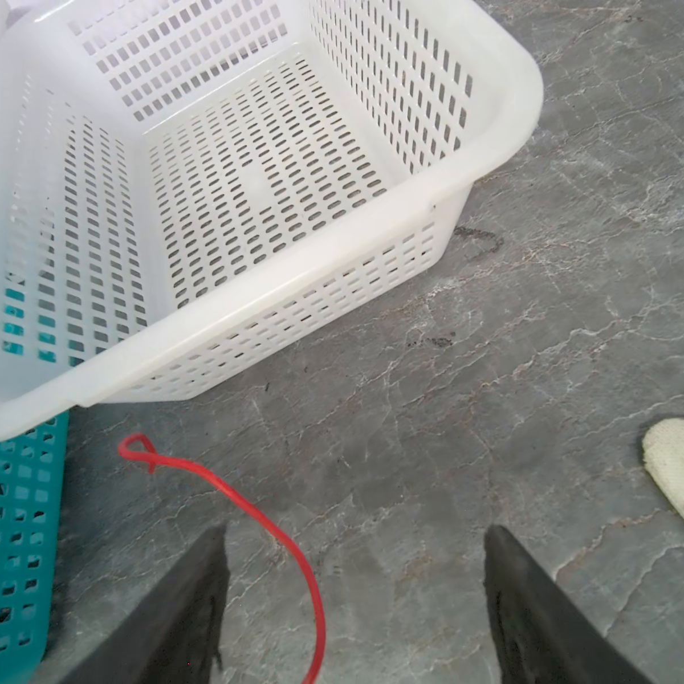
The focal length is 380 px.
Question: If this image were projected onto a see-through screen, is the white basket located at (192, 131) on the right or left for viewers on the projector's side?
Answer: left

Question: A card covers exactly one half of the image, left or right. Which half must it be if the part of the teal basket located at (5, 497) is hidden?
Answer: left

